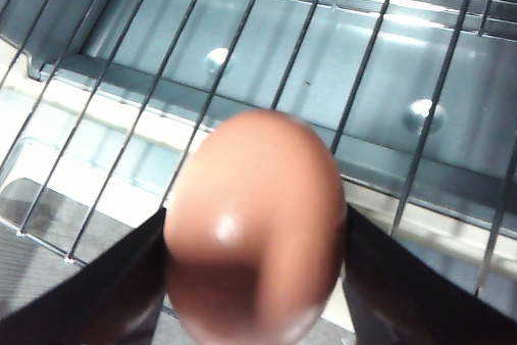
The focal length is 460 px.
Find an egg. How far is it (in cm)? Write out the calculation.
Location: (255, 226)
Opposite edges: (164, 233), (343, 233)
Span in the image = 343 - 164 = 179 px
True span: about 3.8 cm
Depth = focal length * true span / span in the image = 460 * 3.8 / 179 = 9.8 cm
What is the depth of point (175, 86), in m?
0.22
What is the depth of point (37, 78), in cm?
23.2
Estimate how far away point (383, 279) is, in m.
0.09
